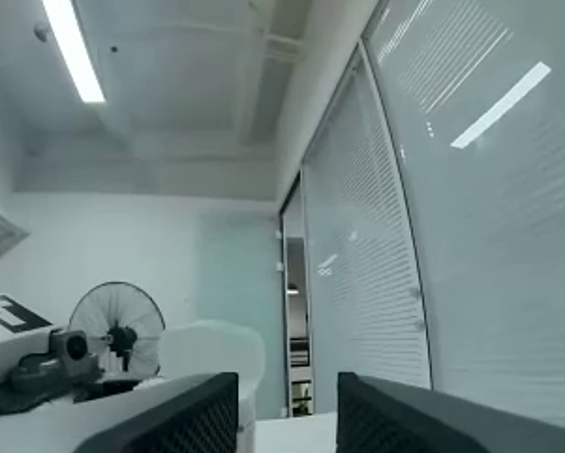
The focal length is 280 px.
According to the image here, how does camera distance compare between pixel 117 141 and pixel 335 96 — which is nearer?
pixel 335 96

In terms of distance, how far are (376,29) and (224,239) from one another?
2.231 meters

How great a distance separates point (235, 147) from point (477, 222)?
9.934 ft

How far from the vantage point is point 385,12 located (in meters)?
1.004

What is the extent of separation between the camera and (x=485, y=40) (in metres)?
0.545

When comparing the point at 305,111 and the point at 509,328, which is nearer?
the point at 509,328

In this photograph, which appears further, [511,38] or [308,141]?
[308,141]

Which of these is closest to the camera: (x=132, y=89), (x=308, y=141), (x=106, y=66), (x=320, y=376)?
(x=320, y=376)

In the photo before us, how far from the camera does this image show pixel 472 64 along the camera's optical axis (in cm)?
59.9

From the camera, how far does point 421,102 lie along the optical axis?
814 mm

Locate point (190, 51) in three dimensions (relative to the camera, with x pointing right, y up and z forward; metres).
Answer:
(-0.846, 1.606, 2.332)

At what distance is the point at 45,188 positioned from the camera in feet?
8.745

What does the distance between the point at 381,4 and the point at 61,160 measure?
3518 mm

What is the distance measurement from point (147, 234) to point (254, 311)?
1306mm

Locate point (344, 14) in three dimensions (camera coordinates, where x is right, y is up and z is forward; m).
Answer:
(0.345, 1.207, 1.389)

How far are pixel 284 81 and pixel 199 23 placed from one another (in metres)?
1.012

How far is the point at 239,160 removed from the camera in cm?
322.6

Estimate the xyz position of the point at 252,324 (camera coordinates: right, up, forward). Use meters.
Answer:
(-0.279, -0.901, 2.534)

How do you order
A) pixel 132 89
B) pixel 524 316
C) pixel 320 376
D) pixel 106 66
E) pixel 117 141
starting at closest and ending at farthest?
pixel 524 316 < pixel 320 376 < pixel 106 66 < pixel 132 89 < pixel 117 141

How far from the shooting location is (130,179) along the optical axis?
9.502 feet

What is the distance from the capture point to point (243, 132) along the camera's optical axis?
126.11 inches

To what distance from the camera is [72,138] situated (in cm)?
296.2

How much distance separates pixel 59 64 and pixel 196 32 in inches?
53.83
